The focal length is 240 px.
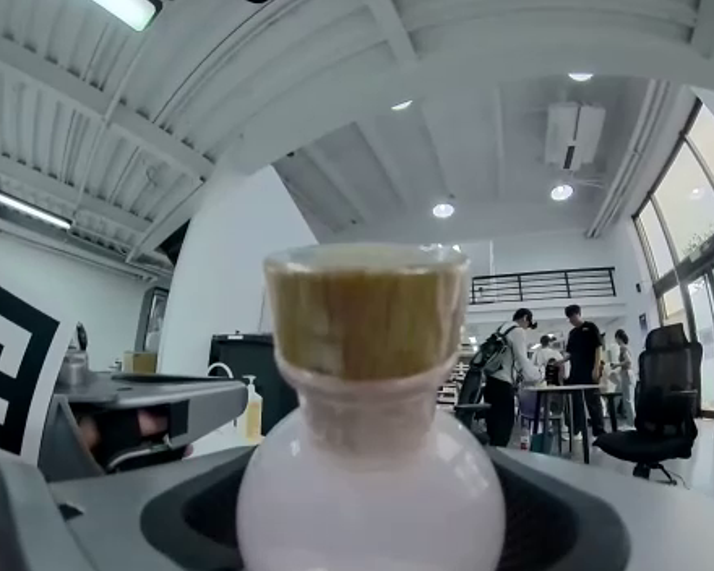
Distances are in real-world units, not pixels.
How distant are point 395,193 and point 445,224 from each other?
5.717 ft

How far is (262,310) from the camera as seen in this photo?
2837mm

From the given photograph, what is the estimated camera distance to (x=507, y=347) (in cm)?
198.7

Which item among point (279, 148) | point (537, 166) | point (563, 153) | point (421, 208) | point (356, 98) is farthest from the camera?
point (421, 208)

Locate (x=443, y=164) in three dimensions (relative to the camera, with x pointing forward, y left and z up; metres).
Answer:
(5.772, -2.123, 3.092)

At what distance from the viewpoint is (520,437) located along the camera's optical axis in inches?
85.97

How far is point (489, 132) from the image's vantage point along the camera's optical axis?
4.695 m

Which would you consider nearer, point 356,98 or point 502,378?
point 356,98

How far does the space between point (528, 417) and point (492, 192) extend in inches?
238.03

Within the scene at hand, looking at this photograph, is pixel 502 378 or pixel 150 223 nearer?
pixel 502 378

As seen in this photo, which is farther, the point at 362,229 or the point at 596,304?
the point at 362,229

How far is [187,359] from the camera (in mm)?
1393

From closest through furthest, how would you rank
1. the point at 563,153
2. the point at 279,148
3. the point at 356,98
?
the point at 356,98
the point at 279,148
the point at 563,153

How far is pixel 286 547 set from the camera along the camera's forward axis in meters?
0.049

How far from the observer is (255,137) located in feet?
5.903

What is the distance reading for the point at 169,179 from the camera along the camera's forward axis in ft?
7.452

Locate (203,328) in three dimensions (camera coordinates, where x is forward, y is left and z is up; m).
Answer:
(1.539, 1.069, -0.269)

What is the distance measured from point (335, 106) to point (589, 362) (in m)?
3.600

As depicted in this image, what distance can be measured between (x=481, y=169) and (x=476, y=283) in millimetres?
3085

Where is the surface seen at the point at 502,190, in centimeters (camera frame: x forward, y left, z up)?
(601.6, -390.6, 271.9)

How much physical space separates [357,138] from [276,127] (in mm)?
4432

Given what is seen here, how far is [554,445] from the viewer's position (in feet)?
5.404

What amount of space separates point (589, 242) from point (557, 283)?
61.06 inches
